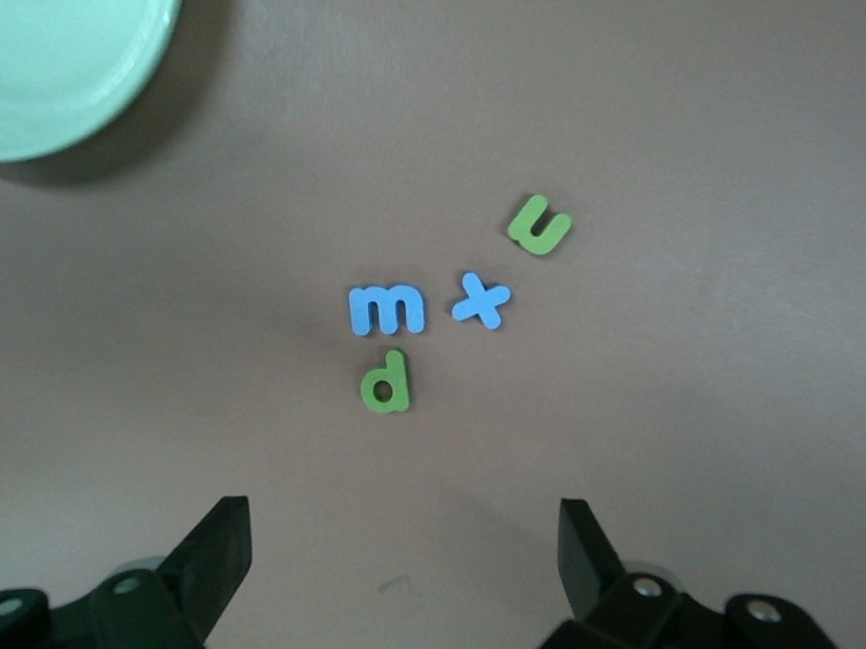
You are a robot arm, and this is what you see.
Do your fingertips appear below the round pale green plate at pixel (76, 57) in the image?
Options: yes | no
yes
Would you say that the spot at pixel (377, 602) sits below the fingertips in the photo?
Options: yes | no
yes
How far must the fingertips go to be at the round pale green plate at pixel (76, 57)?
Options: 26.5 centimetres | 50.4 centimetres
26.5 centimetres
